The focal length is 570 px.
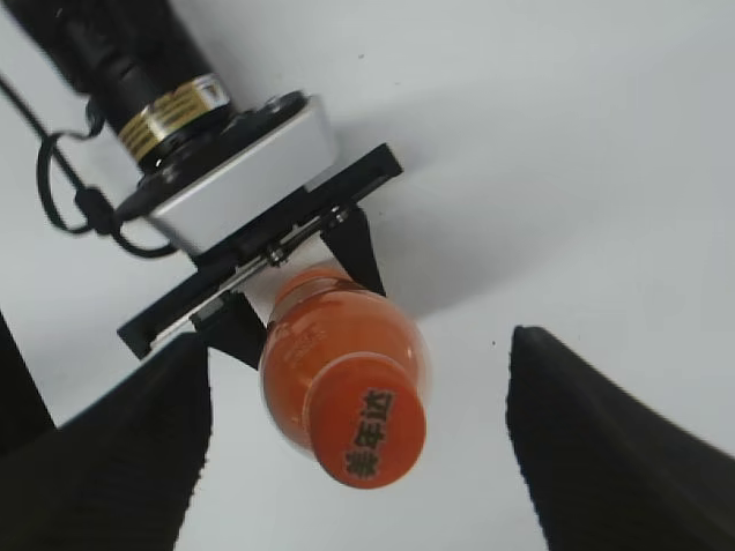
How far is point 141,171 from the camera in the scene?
0.27 m

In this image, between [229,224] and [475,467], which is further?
[475,467]

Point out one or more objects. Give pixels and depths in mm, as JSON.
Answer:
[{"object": "cap", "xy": [368, 421], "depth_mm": 132}]

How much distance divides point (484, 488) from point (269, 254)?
0.772 ft

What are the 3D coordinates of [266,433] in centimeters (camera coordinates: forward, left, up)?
(37.3, 6.5, -10.2)

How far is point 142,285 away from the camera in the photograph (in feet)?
1.17

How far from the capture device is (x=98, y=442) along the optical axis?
7.9 cm

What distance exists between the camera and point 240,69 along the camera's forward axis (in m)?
0.36

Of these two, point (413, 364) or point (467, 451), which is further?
point (467, 451)

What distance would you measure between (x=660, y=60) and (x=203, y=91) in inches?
12.23

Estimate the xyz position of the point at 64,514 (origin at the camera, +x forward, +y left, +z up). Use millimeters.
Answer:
(65, 34, -26)

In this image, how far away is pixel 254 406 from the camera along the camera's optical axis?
0.37 m

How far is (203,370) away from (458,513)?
1.057 ft

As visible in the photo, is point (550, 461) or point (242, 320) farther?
point (242, 320)

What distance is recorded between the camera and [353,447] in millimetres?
132

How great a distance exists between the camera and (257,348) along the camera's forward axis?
282 mm

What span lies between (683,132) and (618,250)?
9.4cm

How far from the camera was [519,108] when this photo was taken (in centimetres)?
37.9
